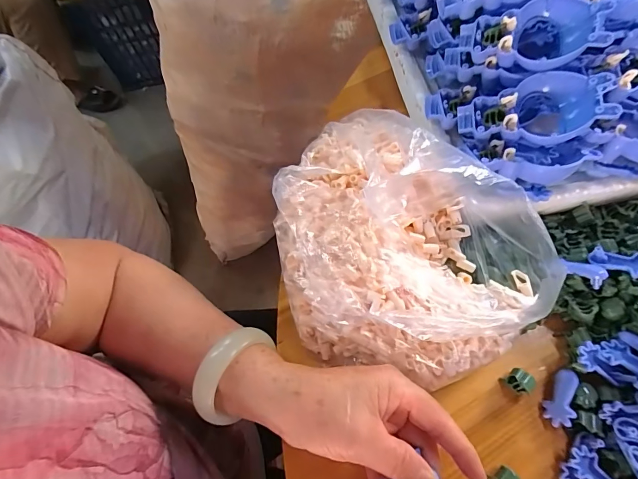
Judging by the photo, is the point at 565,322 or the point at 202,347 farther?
the point at 565,322

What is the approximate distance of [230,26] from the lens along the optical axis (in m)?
0.546

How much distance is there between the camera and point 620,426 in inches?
9.69

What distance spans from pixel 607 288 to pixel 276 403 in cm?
26.2

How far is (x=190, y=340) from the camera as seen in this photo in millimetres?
267

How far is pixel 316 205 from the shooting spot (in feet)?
0.997

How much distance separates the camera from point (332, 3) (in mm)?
526

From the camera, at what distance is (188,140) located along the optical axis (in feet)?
2.907

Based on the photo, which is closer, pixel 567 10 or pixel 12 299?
pixel 12 299

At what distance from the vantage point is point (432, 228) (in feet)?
0.980

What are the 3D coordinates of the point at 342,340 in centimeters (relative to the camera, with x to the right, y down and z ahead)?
(1.8, 7.6, 27.8)

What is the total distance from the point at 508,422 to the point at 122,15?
1684mm

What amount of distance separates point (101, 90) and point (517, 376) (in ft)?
5.732

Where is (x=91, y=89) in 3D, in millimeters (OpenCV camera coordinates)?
(-909, -600, 1474)

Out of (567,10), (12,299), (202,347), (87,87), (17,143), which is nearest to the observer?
(12,299)

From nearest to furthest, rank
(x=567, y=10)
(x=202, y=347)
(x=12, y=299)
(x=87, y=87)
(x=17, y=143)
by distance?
(x=12, y=299) → (x=202, y=347) → (x=567, y=10) → (x=17, y=143) → (x=87, y=87)

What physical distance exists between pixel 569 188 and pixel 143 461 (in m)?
0.368

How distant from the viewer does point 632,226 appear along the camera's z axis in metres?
0.312

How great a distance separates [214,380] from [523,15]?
368 mm

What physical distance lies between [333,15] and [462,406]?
536 mm

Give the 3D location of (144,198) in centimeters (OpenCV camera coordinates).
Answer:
(-47.0, -11.0, 99.5)

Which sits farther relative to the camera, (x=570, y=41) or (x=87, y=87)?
(x=87, y=87)

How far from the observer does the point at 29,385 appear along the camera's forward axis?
0.668 ft
